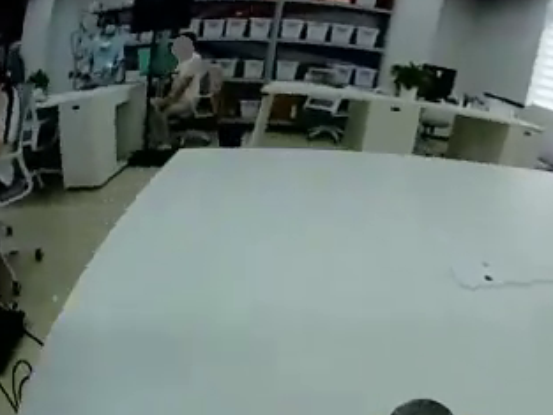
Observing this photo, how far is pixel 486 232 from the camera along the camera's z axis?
20.11 inches

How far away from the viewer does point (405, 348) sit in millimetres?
287

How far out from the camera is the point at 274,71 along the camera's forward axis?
4.877 meters

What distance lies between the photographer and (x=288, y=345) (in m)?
0.301

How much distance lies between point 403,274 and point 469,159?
3427 millimetres

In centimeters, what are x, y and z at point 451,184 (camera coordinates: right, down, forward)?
(36.5, -5.5, 73.0)

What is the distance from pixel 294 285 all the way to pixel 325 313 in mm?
56

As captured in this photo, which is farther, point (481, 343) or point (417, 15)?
point (417, 15)

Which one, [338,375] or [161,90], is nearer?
[338,375]

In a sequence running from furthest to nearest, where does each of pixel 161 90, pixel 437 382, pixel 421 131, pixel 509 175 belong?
pixel 421 131 → pixel 161 90 → pixel 509 175 → pixel 437 382

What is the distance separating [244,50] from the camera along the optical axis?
4819 millimetres

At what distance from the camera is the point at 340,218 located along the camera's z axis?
0.547m

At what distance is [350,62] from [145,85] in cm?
270.9

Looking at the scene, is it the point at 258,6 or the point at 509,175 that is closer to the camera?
the point at 509,175

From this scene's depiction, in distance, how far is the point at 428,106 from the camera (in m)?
2.875

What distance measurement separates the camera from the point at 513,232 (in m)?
0.513

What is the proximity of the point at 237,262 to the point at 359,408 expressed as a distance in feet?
0.761

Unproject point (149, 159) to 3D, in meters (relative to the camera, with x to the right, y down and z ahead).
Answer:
(-1.355, -0.509, 3.742)

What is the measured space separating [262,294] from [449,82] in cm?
360.0

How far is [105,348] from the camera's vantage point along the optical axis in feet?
0.978

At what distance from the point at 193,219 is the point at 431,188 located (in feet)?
1.520

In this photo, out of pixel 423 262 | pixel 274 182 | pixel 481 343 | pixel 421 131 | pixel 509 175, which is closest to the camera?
pixel 481 343

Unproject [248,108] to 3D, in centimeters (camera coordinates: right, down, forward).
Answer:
(-45.2, -134.0, 506.9)
